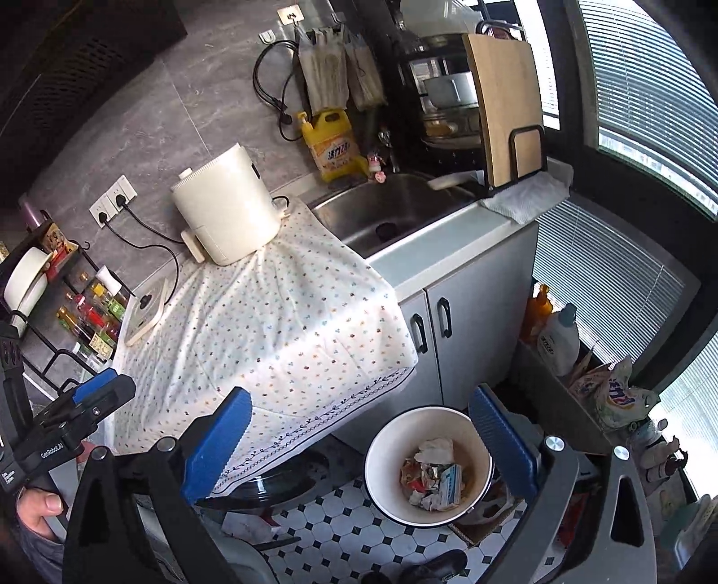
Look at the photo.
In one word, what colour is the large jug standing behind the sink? Yellow
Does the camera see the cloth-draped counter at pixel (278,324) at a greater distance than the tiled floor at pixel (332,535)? no
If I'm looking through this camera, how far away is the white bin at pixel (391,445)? 54.1 centimetres
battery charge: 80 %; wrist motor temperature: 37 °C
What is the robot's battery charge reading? 80 %
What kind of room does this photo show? It shows a kitchen.
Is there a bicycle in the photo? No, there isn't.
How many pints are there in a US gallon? There are eight pints in a US gallon.
